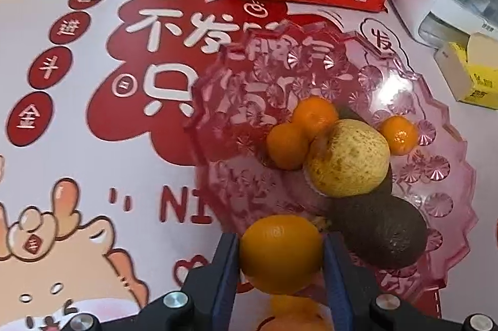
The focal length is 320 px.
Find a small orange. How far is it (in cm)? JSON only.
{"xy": [399, 132], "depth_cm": 29.1}
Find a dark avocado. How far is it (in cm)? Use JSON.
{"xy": [382, 227], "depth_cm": 21.3}
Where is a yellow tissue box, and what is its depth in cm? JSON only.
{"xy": [479, 73], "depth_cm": 42.2}
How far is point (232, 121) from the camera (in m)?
0.259
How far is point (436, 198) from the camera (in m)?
0.285
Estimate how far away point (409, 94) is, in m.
0.325
